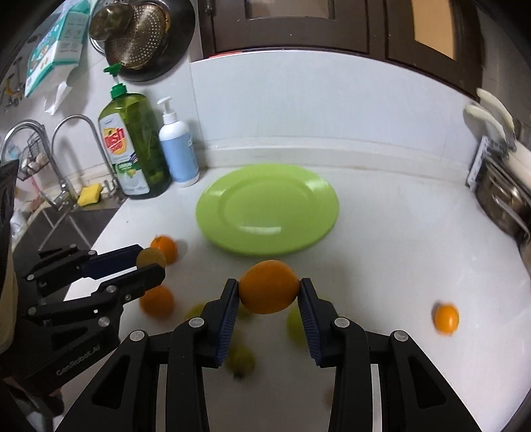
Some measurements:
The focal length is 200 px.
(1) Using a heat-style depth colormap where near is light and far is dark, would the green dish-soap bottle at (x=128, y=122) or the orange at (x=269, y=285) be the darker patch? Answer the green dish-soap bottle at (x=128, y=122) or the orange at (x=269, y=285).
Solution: the green dish-soap bottle
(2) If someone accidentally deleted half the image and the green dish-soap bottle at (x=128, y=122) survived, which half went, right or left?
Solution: right
